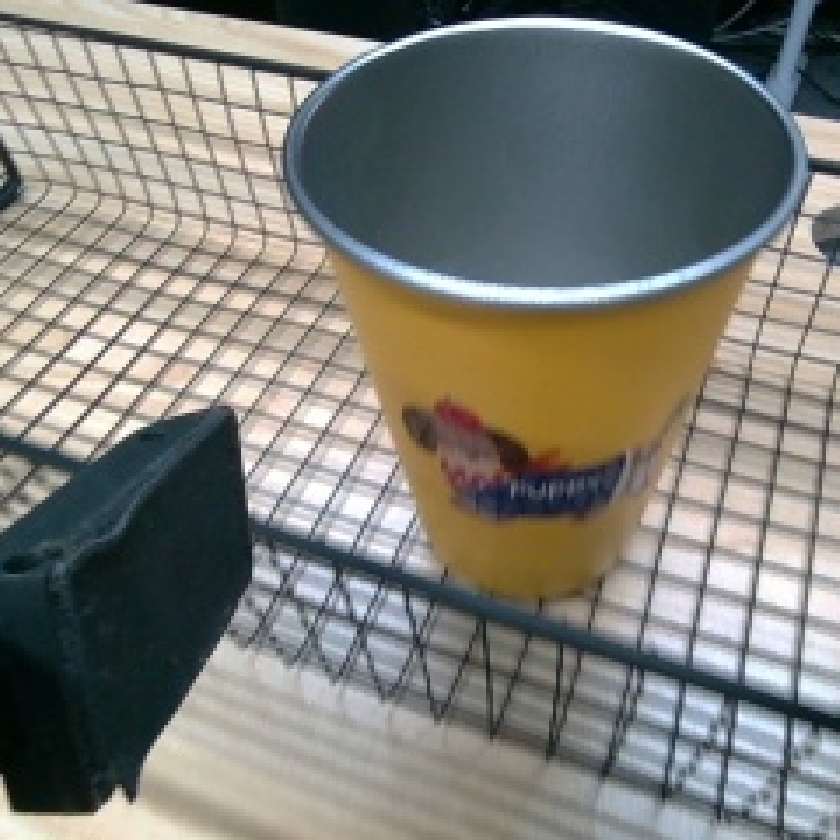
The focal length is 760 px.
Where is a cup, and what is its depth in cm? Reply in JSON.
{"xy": [544, 166], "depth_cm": 17.1}
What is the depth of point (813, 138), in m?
0.337
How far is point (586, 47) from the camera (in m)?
0.154
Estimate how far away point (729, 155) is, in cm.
14.6
